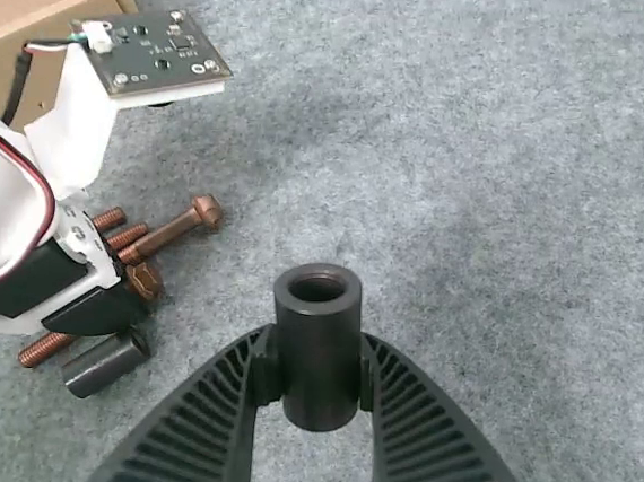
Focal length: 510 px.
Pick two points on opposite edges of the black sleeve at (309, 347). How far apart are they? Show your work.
Real span ≈ 2.0 cm
Opposite edges: (274, 345), (360, 350)
Span in pixels = √((360 − 274)² + (350 − 345)²) = 86 px
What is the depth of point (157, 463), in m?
0.084
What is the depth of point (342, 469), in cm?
21.3
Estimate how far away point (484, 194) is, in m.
0.258
